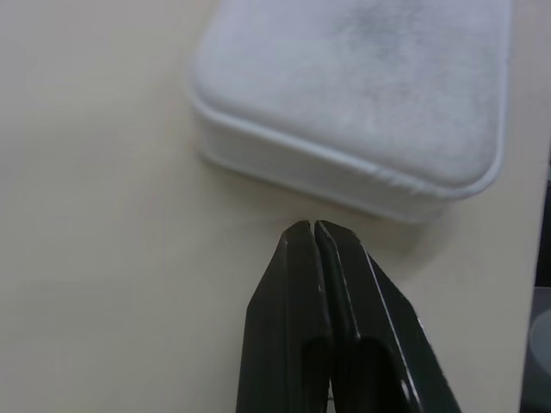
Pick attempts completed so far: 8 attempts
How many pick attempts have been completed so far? So far, 8 pick attempts have been completed.
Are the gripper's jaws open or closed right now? Closed, or very nearly so
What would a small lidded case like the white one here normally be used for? Storing small items
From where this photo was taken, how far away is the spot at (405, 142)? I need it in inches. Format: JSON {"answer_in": 3.1}
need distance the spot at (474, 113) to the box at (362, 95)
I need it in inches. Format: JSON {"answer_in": 1.2}
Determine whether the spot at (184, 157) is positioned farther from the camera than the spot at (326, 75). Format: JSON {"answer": true}
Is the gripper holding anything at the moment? No, there is nothing visible between its jaws.
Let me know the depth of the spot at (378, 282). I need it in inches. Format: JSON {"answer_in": 2.6}
